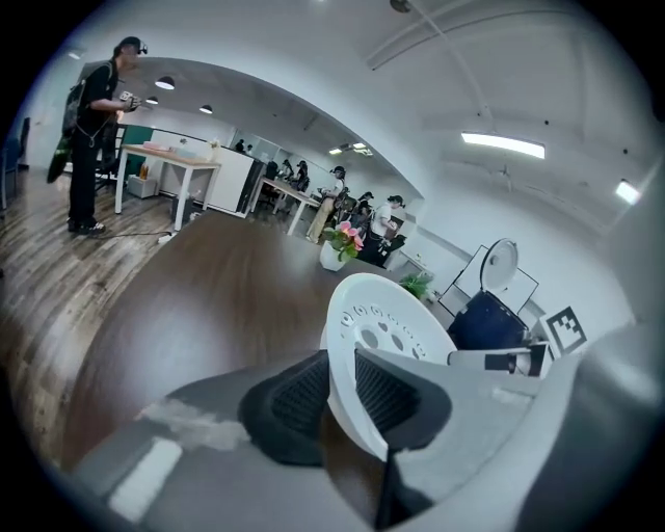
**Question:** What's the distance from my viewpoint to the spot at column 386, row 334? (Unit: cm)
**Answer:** about 17.6 centimetres

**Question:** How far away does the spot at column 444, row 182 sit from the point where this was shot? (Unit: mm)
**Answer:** about 3022 millimetres

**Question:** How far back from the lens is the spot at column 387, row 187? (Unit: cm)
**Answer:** about 437.6 centimetres

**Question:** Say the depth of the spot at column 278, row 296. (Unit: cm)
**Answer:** about 27.2 centimetres

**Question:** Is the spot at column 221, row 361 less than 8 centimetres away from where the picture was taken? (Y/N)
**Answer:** N

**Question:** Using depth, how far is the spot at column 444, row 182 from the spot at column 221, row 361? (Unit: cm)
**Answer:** about 448.7 centimetres

